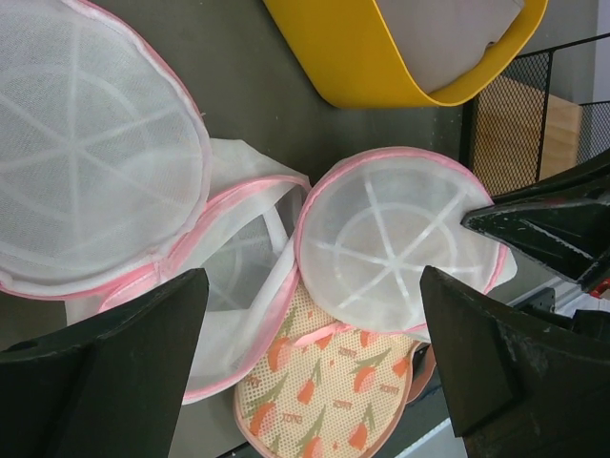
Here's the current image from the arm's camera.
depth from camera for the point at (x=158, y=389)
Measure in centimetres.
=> 10.4 cm
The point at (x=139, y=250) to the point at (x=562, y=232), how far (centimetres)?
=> 26.3 cm
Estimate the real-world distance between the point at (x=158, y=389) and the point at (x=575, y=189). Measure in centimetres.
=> 24.2 cm
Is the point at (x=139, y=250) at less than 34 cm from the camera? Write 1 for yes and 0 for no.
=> 1
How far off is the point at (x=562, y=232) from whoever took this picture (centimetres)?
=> 23.4 cm
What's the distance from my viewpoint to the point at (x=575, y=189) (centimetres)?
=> 22.0 cm
